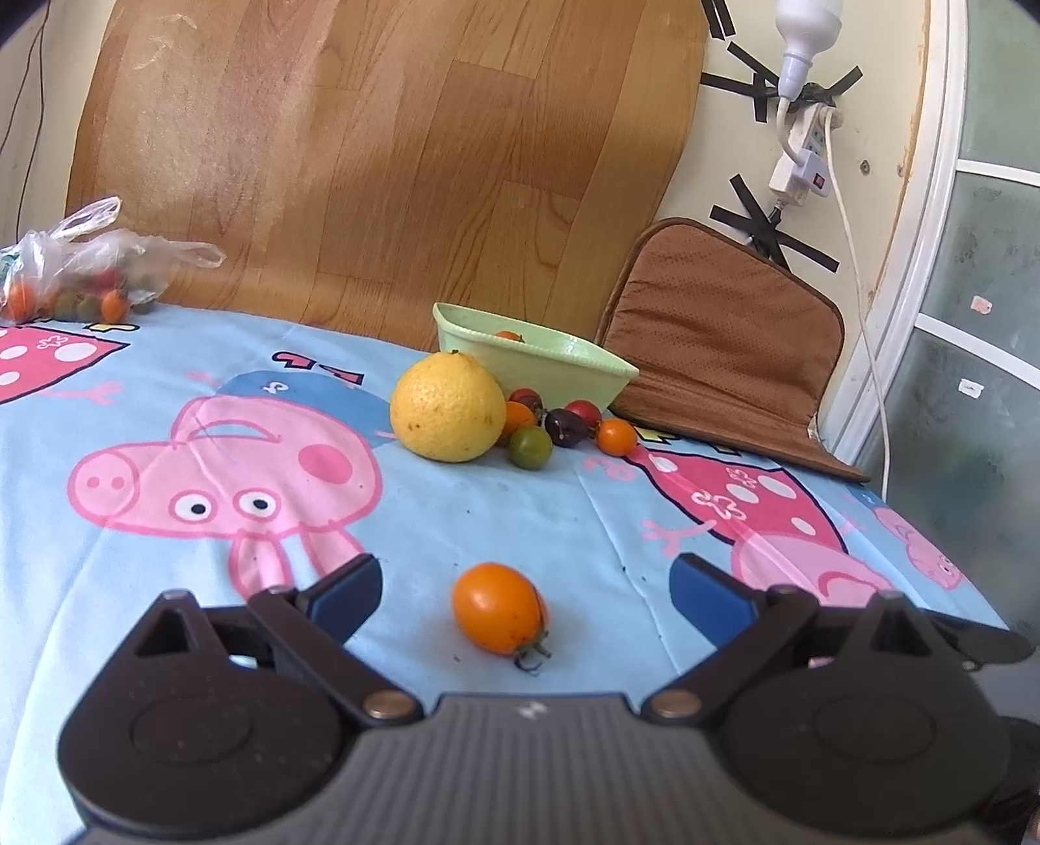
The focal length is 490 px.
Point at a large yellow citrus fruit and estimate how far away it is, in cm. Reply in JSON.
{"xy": [449, 406], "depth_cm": 24.5}
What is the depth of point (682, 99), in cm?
41.2
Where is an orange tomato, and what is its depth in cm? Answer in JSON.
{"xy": [499, 608], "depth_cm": 15.2}
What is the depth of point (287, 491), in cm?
20.0
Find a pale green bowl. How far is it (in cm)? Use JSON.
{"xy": [553, 364], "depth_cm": 35.9}
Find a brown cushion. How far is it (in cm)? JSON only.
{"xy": [722, 344], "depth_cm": 56.2}
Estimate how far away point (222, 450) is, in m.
0.208
